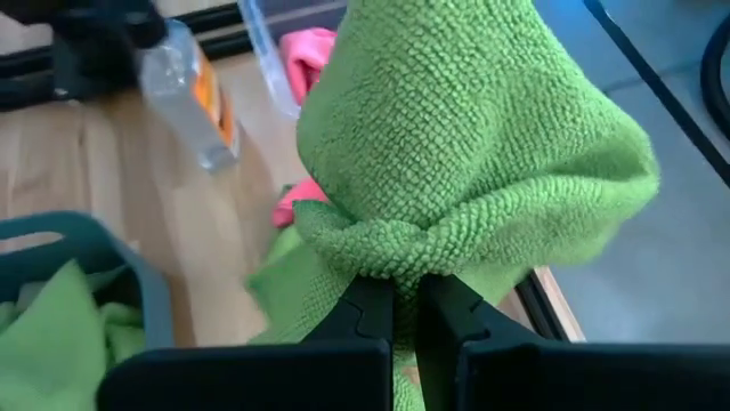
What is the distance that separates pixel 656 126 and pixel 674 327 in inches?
31.25

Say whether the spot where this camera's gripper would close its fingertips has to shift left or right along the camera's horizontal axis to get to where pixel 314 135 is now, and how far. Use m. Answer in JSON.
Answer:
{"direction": "left", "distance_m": 0.027}

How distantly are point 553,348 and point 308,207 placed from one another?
84 mm

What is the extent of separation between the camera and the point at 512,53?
8.8 centimetres

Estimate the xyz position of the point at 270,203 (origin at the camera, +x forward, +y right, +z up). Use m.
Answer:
(0.415, -0.114, 0.001)

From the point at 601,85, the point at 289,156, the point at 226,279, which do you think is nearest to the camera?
the point at 226,279

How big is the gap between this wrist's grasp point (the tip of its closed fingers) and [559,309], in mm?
314

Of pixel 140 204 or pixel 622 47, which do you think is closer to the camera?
pixel 140 204

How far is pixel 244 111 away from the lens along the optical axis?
0.46 metres

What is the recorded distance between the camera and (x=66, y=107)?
17.85 inches

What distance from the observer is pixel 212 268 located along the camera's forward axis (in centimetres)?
38.6

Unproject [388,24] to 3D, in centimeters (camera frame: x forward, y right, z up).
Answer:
(8.7, 0.4, 4.3)

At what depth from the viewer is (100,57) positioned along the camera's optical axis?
43.2 cm

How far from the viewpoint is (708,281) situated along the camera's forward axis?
1256mm

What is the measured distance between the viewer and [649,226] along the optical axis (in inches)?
52.18

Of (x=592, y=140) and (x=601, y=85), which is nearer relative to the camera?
(x=592, y=140)

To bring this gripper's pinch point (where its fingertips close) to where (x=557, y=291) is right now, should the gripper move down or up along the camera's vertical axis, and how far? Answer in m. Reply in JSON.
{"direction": "down", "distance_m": 0.068}

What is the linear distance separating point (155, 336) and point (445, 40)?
0.35 m

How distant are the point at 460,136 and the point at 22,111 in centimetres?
58.6

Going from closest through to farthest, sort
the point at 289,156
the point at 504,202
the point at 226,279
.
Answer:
1. the point at 504,202
2. the point at 226,279
3. the point at 289,156

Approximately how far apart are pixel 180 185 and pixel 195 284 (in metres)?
0.12

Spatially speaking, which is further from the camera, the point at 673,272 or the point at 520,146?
the point at 673,272

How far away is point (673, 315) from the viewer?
1210 millimetres

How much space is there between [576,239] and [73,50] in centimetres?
55.4

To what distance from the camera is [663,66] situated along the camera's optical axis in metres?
1.60

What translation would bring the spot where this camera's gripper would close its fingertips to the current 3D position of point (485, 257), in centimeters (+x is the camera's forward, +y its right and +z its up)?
(-1.5, 1.8, 0.5)

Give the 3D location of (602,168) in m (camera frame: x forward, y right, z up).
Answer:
(0.099, 0.062, 0.010)
